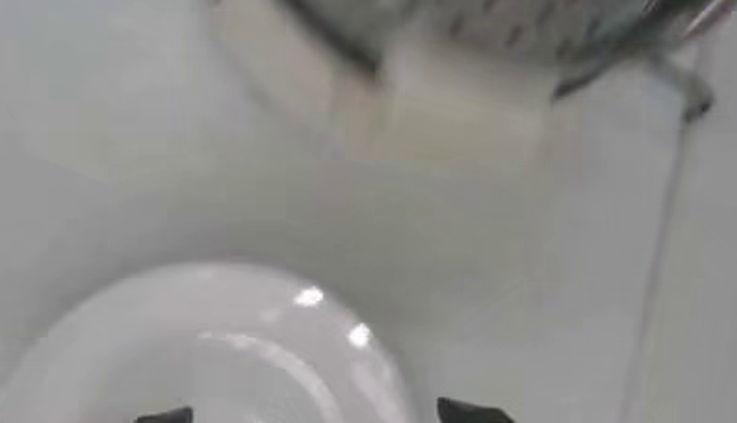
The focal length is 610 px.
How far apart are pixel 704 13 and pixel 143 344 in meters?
0.375

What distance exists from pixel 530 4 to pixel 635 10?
67 mm

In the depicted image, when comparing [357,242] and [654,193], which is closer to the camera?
[357,242]

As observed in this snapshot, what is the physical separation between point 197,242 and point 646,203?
1.293 ft

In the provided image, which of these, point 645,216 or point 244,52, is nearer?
point 244,52

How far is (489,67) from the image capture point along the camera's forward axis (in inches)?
11.53

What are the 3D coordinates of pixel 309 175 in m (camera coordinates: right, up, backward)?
(-0.047, 0.027, -0.468)

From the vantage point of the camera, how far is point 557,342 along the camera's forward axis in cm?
53.4

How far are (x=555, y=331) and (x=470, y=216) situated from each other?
0.125 meters

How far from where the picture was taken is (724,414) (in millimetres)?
585

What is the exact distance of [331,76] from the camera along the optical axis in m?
0.352

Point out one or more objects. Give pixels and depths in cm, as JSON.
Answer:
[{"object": "plate", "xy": [156, 370], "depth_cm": 40.7}, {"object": "steamer", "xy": [472, 15], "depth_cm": 35.2}]

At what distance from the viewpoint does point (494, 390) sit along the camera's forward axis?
1.671ft

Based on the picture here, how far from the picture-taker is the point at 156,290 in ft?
1.298

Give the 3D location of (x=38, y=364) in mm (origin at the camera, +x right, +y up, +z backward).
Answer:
(-215, -99, -366)

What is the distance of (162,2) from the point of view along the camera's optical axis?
17.29 inches

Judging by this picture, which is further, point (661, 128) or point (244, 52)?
point (661, 128)

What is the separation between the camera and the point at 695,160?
0.589 meters
